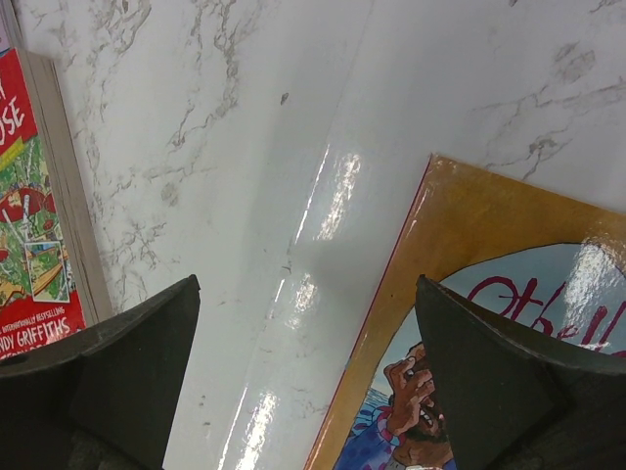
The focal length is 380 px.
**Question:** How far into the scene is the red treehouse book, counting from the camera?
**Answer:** 24.5 cm

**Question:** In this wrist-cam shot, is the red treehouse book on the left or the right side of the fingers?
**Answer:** left

